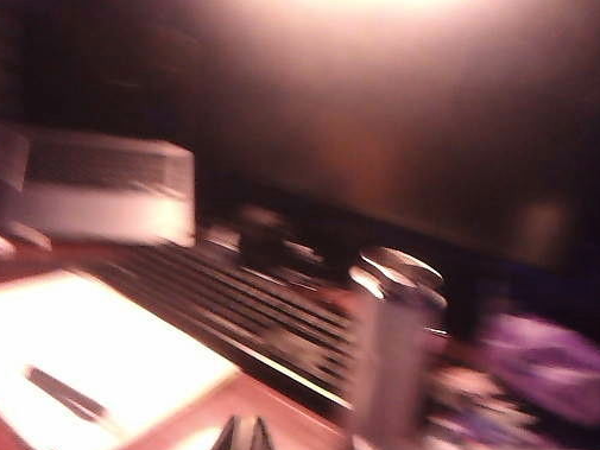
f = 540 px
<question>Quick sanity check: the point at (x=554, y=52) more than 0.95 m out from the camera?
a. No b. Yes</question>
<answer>a</answer>
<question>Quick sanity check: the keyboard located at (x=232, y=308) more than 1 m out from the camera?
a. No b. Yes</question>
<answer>a</answer>
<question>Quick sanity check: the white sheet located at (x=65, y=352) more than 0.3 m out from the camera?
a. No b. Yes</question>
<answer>b</answer>
